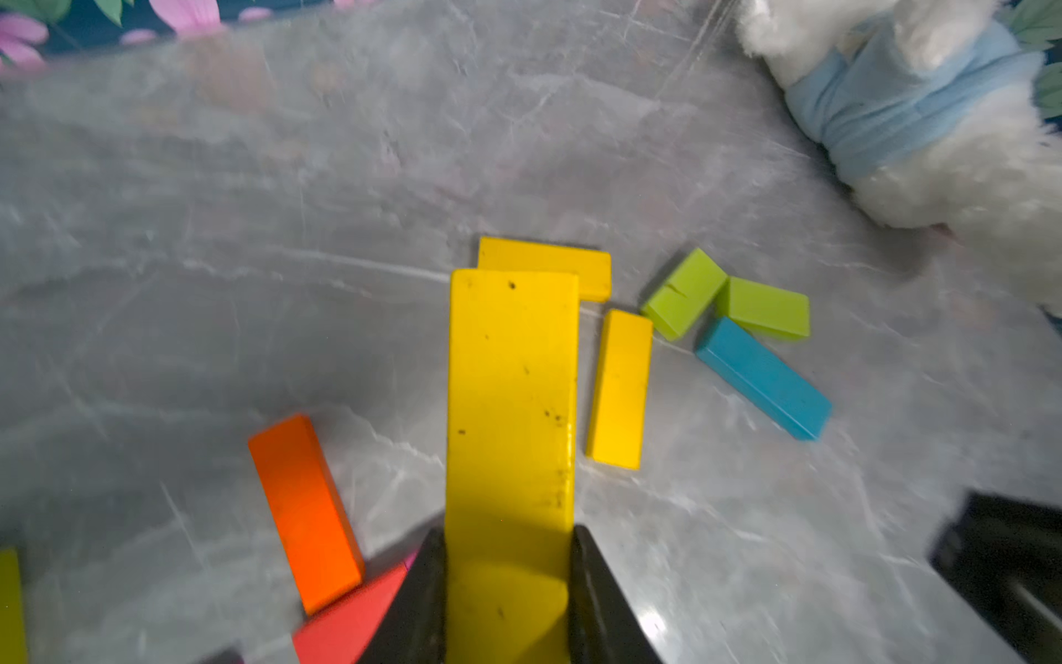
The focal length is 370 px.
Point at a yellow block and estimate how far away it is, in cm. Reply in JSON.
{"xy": [514, 312], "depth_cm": 8.0}
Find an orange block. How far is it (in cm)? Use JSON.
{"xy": [315, 531], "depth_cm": 19.3}
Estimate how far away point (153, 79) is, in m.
0.264
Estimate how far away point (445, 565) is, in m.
0.082
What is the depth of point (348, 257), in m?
0.247
